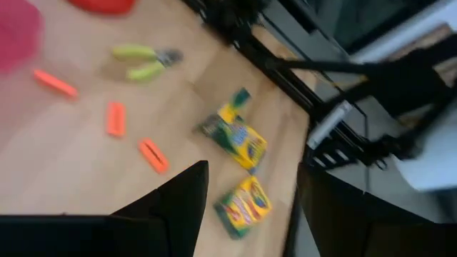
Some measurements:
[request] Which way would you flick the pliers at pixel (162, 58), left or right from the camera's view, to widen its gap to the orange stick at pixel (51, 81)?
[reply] Right.
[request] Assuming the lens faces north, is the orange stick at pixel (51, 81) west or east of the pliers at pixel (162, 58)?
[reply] West.
